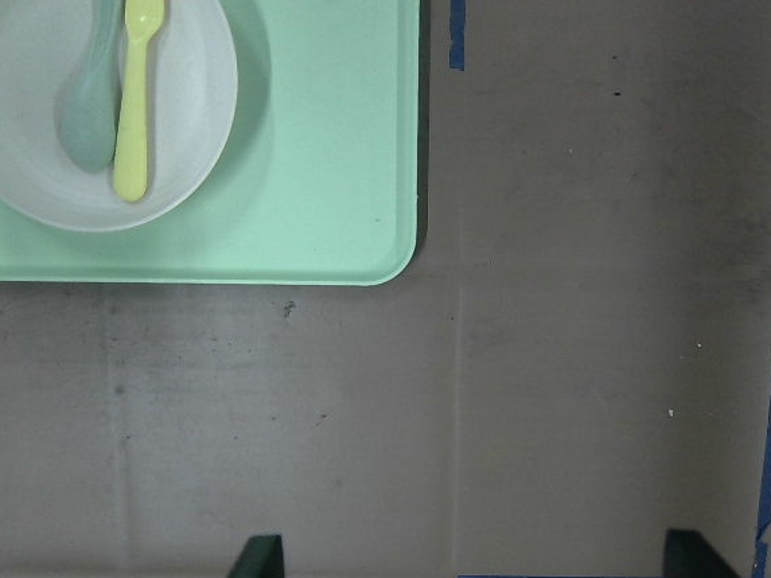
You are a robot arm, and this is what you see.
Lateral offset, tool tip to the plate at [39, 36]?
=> left by 26.8 cm
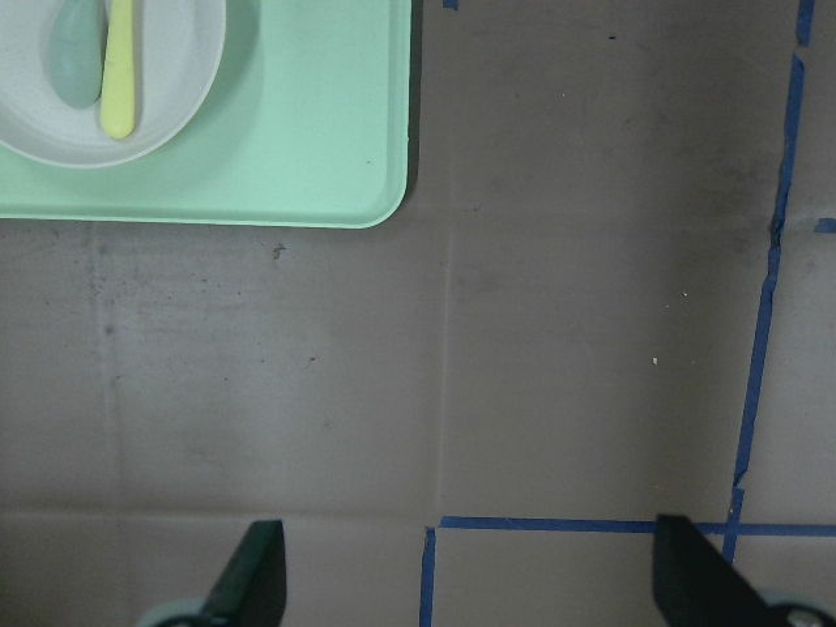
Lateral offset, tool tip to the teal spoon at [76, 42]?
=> left by 23.9 cm
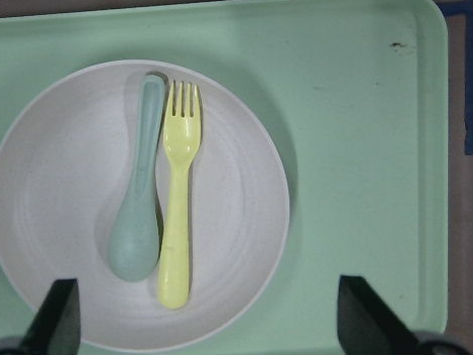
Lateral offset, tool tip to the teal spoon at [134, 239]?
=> left by 3.9 cm
